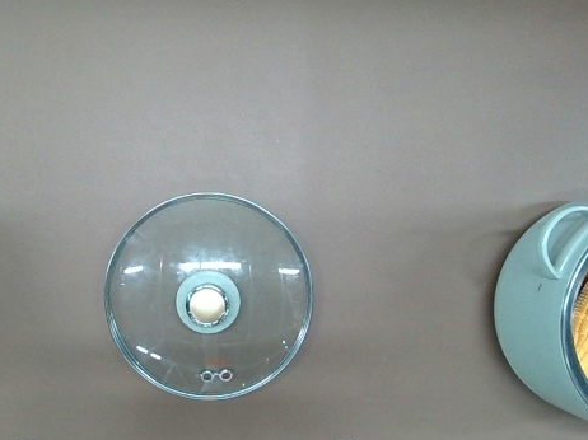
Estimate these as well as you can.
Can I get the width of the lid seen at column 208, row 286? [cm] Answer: Probably around 23.8 cm.
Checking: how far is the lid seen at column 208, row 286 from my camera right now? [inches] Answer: I'd say 20.6 in.
